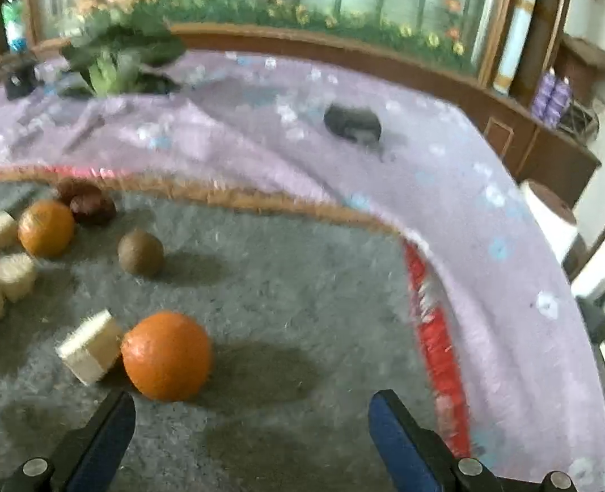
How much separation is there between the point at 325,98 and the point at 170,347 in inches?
16.22

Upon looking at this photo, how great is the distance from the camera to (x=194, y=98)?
0.376 metres

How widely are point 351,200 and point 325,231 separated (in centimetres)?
5.8

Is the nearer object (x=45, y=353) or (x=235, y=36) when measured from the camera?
(x=45, y=353)

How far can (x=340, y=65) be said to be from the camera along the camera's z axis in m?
1.130

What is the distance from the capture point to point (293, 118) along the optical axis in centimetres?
36.0

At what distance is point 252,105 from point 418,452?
1.243 feet

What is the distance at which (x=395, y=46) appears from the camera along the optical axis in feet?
3.701

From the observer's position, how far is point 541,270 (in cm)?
24.1

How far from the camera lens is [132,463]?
0.099 m

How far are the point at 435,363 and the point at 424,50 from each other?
1.325 metres

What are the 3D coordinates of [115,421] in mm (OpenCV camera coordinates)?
(-53, 49, 80)

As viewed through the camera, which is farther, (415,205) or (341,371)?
(415,205)

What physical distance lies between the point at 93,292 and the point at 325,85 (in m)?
0.453

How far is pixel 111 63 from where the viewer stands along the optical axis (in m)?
0.317

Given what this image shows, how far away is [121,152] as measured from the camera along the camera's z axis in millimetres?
249

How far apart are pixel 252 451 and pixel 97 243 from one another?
0.142 m

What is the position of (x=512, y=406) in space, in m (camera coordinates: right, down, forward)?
(0.116, 0.077, 0.149)

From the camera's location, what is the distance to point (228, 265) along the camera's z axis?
18.0 cm

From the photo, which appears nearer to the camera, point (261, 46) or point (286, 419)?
point (286, 419)

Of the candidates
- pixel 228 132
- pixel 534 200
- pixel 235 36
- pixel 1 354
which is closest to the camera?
pixel 1 354

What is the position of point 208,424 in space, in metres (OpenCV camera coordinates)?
(-0.035, 0.068, 0.118)

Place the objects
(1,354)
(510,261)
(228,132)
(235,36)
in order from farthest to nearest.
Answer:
1. (235,36)
2. (228,132)
3. (510,261)
4. (1,354)
